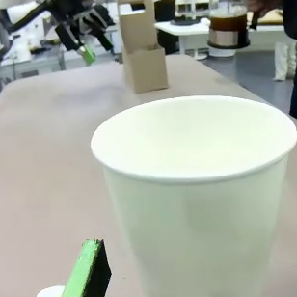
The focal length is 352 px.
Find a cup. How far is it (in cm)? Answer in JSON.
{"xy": [195, 217], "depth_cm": 12.3}
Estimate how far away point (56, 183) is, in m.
0.439
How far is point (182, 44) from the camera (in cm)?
187.6
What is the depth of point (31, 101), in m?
0.798
